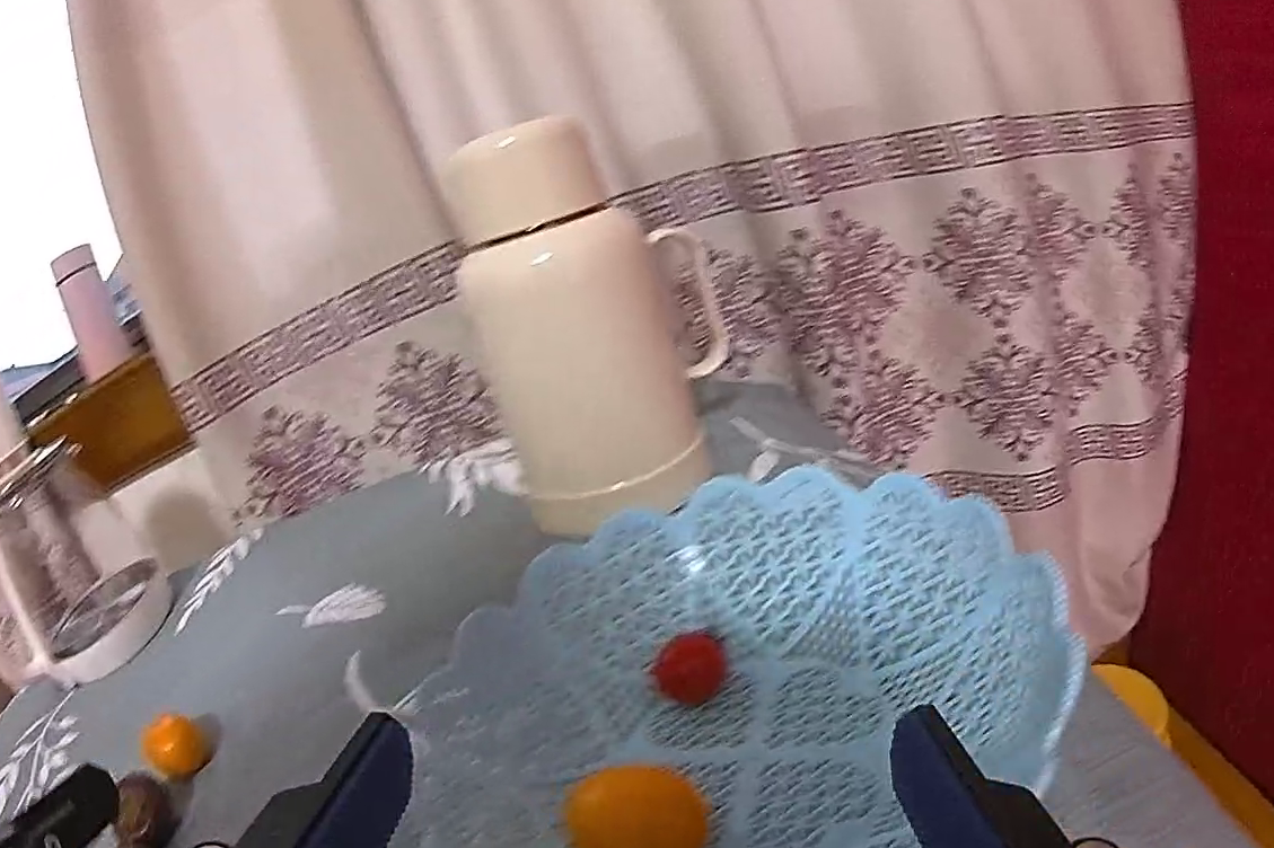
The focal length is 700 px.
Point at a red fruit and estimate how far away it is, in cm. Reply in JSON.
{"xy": [692, 662], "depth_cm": 25.7}
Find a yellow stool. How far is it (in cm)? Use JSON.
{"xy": [1138, 682], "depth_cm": 82.3}
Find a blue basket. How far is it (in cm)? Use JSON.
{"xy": [893, 595], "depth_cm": 25.9}
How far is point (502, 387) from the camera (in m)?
0.403
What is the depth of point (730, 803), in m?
0.220
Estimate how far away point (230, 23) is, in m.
0.439
